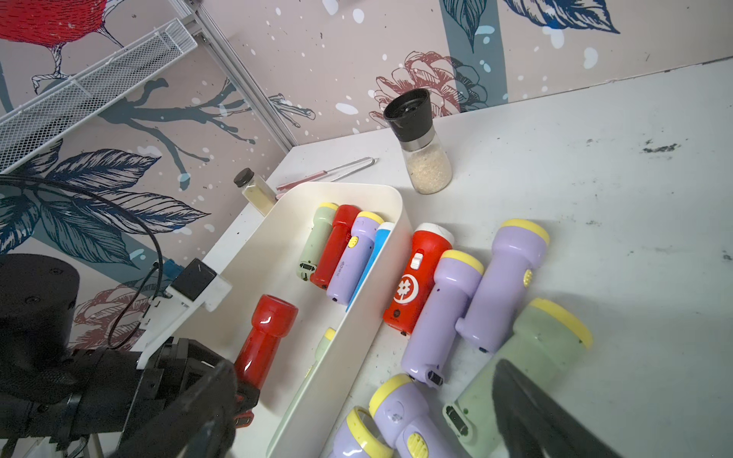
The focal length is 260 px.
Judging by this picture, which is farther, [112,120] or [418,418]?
[112,120]

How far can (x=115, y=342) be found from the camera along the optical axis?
0.558 meters

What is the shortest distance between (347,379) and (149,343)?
180 mm

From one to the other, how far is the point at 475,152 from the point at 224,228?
2.172 ft

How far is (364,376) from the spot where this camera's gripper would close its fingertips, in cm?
20.5

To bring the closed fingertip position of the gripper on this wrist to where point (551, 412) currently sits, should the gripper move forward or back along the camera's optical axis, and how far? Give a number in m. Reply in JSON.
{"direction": "back", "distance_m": 0.026}

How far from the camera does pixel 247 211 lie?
671mm

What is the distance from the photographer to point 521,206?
1.029 ft

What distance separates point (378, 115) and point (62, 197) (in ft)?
2.169

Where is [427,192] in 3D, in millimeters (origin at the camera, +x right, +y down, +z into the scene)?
(97, -49, 393)

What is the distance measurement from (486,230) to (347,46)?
1.534ft

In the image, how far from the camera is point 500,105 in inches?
17.83

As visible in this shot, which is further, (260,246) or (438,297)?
(260,246)

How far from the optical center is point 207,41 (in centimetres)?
64.8

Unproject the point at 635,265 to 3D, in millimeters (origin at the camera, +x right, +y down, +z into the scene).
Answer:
(239, 33, 226)

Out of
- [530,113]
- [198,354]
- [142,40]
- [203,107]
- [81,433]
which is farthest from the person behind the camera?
[203,107]

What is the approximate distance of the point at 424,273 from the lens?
28.0cm

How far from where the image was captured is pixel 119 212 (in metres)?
0.554

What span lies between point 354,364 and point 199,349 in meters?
0.166

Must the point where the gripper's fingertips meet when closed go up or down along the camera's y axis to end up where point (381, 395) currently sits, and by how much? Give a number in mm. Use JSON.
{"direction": "down", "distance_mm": 80}

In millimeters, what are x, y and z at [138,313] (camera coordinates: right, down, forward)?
(-517, 185, 586)

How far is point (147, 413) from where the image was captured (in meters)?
0.198

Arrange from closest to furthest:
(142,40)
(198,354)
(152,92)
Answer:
1. (198,354)
2. (142,40)
3. (152,92)

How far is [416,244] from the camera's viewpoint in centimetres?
30.1

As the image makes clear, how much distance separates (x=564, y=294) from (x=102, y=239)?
31.22 inches

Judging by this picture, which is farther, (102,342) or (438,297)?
(102,342)

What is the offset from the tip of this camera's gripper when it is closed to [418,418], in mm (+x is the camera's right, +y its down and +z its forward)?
(41, 89, 105)
